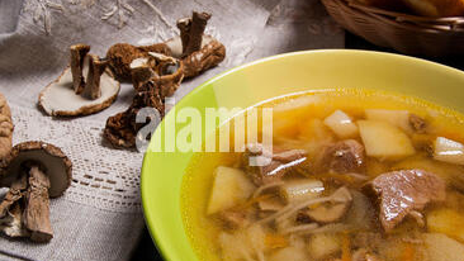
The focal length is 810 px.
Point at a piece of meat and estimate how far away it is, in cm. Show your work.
Location: (405, 194)
Endpoints: (379, 202), (444, 183)
Size in pixels = sqrt((444 - 379)**2 + (202 - 183)**2) = 68 px
True size ~ 3.2 cm
Depth = focal length * true size / size in pixels = 810 * 3.2 / 68 = 38.1 cm
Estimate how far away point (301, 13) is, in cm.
58.9
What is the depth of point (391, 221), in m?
0.377
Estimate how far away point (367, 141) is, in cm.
41.9
